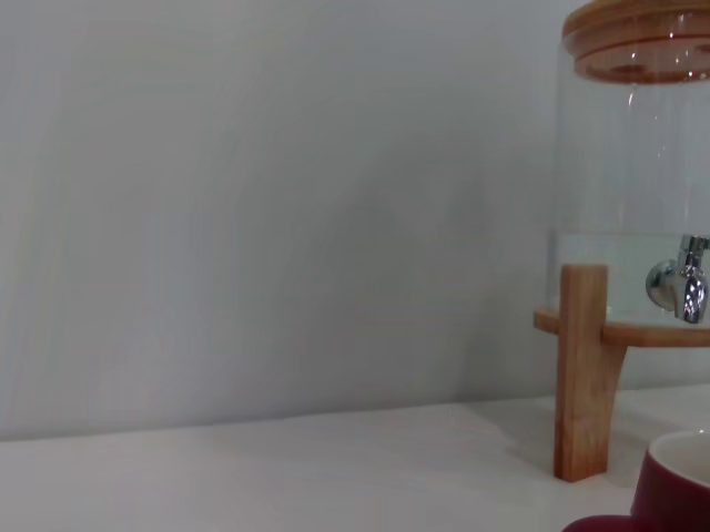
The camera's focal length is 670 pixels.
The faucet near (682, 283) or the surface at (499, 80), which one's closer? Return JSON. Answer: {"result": "faucet near (682, 283)"}
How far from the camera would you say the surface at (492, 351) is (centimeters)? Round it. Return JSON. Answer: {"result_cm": 63}
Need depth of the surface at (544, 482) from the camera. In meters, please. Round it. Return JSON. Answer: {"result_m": 0.43}
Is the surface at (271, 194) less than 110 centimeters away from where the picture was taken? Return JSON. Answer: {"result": true}
